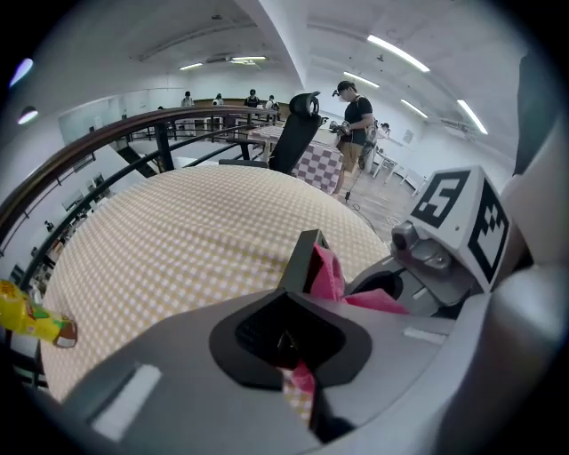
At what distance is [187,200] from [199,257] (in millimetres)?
200

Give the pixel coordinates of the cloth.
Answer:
[329,274]

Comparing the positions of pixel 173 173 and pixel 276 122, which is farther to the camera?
pixel 276 122

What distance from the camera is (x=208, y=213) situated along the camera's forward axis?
1.033 ft

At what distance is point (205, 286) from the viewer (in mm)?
205

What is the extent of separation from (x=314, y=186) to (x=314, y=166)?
0.218 meters

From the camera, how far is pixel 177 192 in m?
0.348

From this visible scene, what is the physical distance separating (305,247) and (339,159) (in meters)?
1.355

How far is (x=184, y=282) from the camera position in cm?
19.8

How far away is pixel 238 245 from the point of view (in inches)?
10.52

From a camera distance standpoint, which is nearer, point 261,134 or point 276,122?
point 261,134

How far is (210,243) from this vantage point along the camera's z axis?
0.260 meters

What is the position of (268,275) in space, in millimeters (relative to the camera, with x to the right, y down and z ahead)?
(-32, 92, 242)

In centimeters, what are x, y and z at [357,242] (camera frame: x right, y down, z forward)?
(21.0, 4.6, 35.8)

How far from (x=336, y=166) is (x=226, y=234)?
1328 millimetres

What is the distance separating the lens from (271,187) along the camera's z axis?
452 mm

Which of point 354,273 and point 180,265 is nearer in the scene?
point 180,265

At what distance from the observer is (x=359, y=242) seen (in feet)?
1.177
